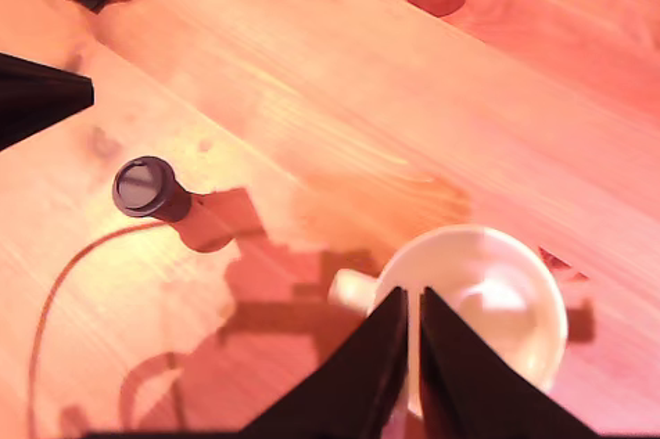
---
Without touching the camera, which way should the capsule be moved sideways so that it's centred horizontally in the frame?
right

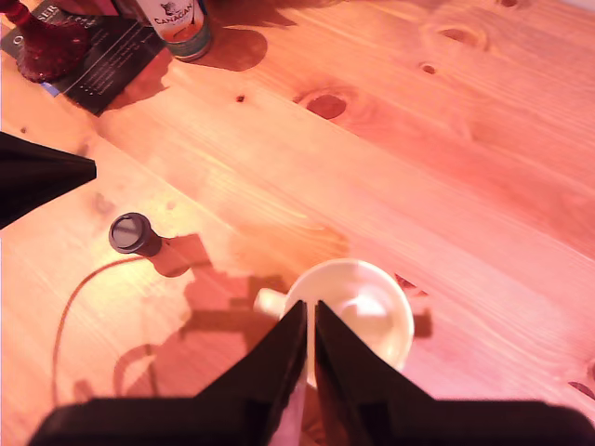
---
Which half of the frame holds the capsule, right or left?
left

